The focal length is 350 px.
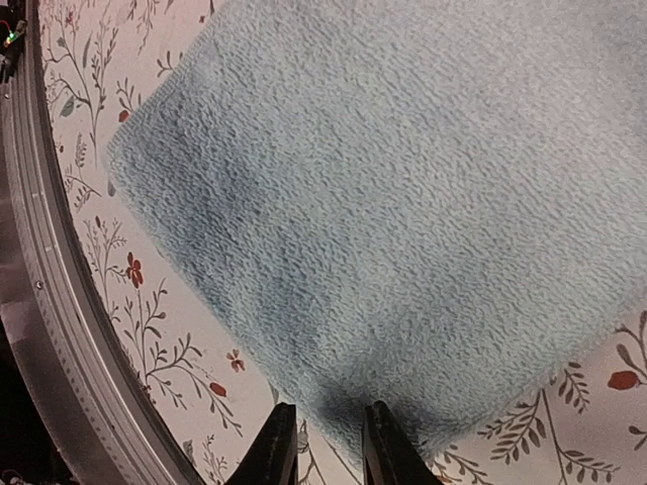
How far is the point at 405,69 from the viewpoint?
8.0 cm

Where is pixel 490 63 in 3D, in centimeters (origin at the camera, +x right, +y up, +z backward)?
(4.1, 4.4, -7.1)

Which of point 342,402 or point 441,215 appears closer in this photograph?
point 441,215

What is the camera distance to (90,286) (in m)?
0.21

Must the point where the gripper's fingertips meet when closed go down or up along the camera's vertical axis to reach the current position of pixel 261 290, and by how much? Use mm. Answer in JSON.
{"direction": "up", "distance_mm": 36}

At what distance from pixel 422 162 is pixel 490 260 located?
3.0 cm

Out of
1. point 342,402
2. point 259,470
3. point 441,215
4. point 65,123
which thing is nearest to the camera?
point 259,470

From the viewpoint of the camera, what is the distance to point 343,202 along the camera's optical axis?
95mm

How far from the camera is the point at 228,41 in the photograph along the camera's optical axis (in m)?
0.10

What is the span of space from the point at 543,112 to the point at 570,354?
65mm

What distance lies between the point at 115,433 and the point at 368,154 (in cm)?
31.7

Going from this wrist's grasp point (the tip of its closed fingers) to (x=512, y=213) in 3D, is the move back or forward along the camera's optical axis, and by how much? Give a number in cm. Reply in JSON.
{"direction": "back", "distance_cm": 1.9}

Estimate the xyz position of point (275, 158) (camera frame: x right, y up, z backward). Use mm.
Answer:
(-15, 25, -101)

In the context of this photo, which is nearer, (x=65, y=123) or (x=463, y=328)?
(x=463, y=328)

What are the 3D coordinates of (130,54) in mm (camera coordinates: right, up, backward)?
(-109, 104, -152)

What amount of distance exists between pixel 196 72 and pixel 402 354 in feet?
0.37

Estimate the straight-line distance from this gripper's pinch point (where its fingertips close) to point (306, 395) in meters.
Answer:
0.02

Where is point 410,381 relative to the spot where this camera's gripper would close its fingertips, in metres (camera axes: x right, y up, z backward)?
(0.024, 0.011, 0.001)

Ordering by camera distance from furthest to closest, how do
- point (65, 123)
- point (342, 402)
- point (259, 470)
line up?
1. point (65, 123)
2. point (342, 402)
3. point (259, 470)

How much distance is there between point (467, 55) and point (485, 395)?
0.305 ft

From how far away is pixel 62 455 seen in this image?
0.44 metres

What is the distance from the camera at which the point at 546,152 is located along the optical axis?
6.8cm

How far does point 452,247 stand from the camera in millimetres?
83

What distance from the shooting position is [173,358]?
166 mm

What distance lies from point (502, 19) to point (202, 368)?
18.2cm

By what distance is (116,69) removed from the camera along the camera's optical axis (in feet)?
0.53

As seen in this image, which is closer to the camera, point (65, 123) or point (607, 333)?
point (607, 333)
